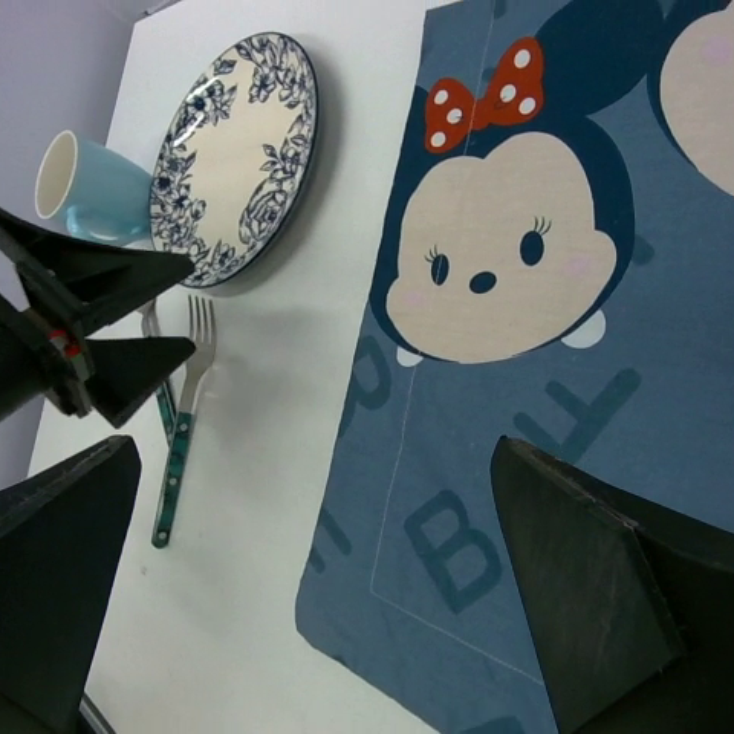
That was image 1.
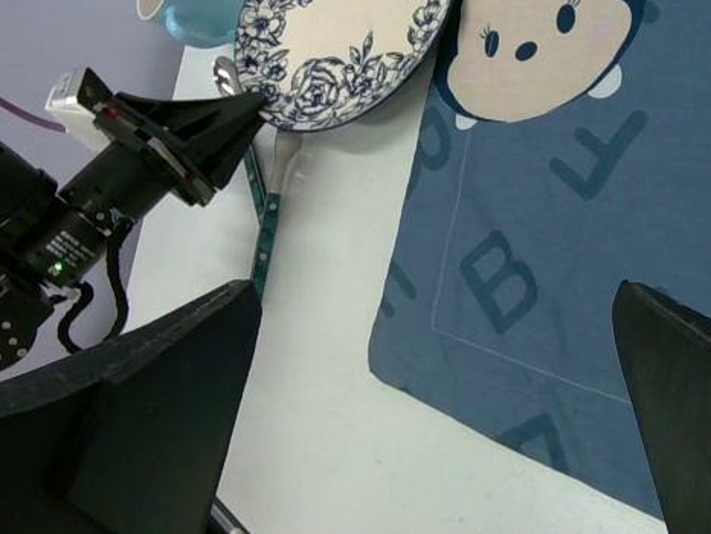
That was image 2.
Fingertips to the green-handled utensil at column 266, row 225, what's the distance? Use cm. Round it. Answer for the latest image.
43
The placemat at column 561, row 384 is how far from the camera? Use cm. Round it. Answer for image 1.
29
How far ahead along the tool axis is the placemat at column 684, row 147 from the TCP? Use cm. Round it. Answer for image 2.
14
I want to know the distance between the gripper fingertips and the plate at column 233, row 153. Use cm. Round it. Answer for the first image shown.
43
